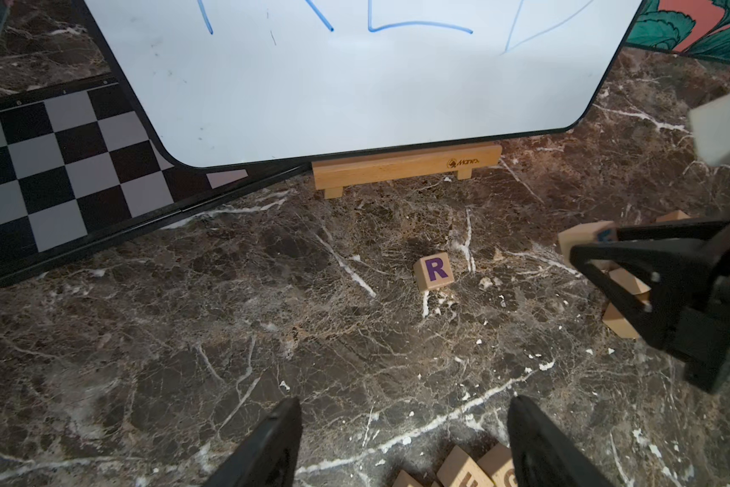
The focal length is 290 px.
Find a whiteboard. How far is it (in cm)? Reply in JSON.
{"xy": [259, 80], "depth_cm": 20.6}
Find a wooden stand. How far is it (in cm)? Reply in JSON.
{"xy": [338, 174], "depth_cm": 25.4}
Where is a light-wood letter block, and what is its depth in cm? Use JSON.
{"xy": [468, 484], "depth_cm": 23.2}
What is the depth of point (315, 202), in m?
0.303
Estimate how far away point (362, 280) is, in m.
0.291
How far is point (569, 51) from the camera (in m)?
0.266
